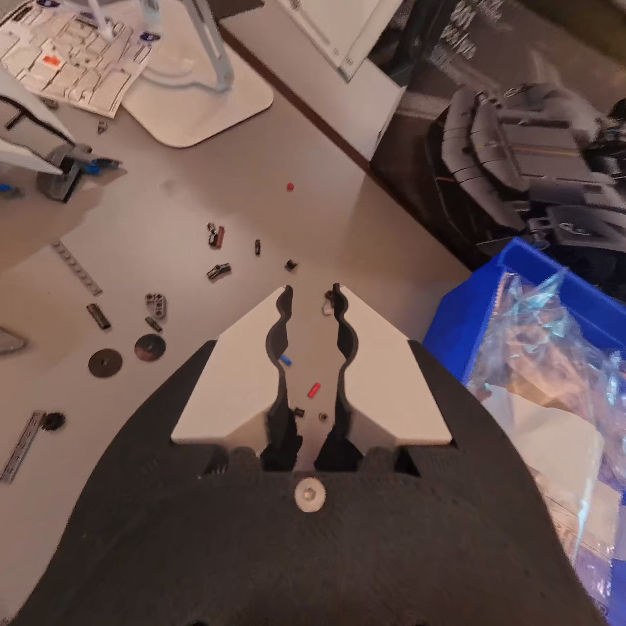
estimated depth of the point at column 583, row 72 (centimeters) = 17.8
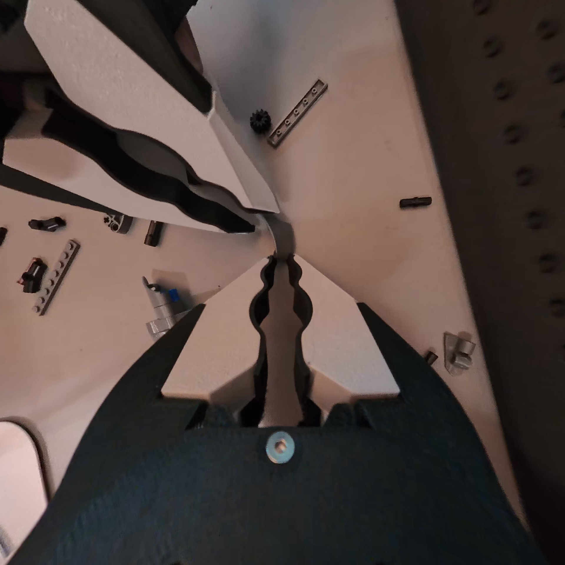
estimated depth of the point at column 441, row 404 (centimeters) = 6.1
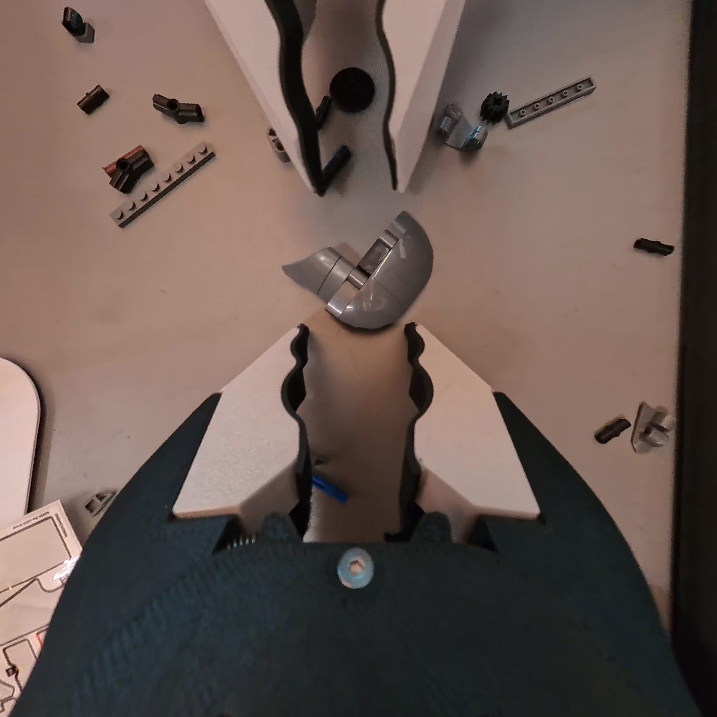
estimated depth of the point at column 609, row 565 (centimeters) = 5.3
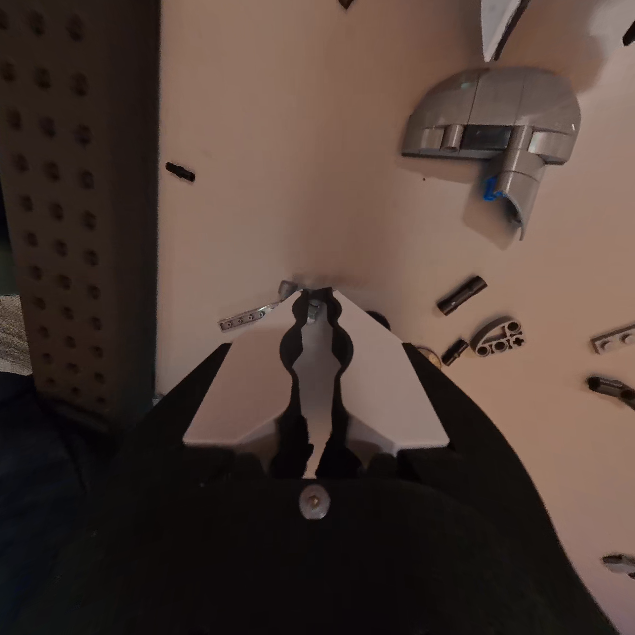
estimated depth of the point at column 207, row 309 (centimeters) = 17.8
